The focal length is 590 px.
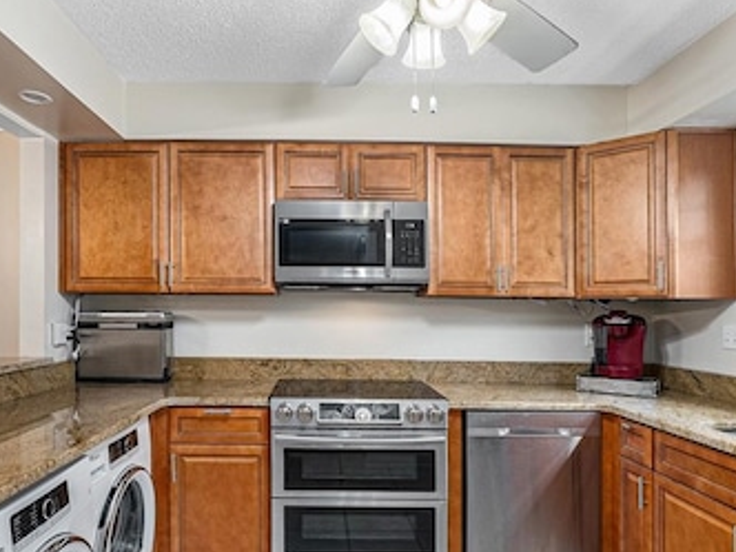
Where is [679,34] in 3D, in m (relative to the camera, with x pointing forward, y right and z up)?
(2.69, 1.28, 1.00)

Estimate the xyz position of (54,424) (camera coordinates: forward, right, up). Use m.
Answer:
(1.95, -1.10, -0.52)

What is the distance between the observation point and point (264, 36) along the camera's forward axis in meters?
2.58

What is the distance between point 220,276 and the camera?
3.00 metres

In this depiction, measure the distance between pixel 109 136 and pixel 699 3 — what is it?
2.63 meters

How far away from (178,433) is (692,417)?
2.14m

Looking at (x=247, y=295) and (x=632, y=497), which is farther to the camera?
(x=247, y=295)

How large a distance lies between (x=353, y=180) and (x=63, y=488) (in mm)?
2040

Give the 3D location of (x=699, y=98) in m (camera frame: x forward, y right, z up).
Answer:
(2.71, 1.38, 0.74)

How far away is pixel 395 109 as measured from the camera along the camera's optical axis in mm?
3213

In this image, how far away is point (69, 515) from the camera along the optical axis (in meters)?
1.56

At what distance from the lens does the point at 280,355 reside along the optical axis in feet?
10.8

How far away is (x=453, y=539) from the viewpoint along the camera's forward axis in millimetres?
2608

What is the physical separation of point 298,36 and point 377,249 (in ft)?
3.36

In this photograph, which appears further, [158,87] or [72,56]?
[158,87]

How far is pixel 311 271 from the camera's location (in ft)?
9.65

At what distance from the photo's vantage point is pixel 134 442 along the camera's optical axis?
2187 millimetres

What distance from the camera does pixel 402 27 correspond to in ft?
5.45

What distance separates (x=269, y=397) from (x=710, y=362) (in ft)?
6.94

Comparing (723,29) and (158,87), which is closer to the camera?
(723,29)

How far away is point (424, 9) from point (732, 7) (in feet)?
5.08
